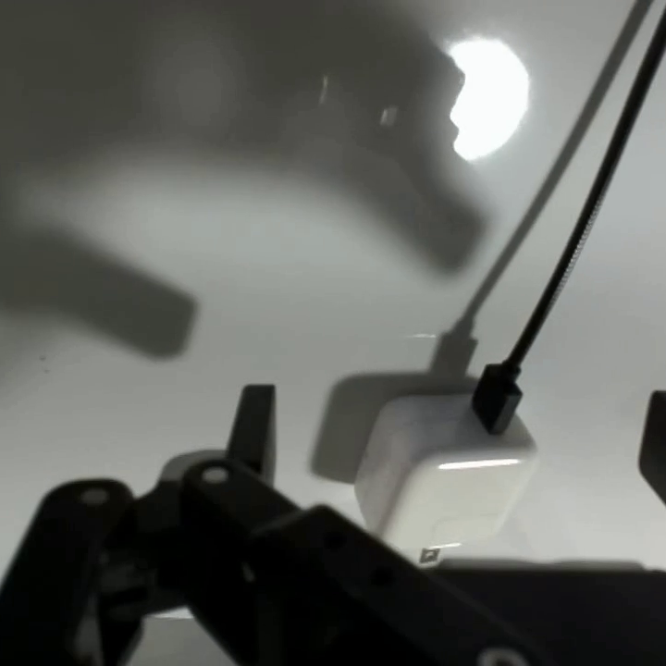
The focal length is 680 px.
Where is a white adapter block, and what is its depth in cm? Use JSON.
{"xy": [444, 473], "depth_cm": 19.7}
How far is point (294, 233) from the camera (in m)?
0.165
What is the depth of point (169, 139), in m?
0.143
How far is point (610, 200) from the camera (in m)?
0.187
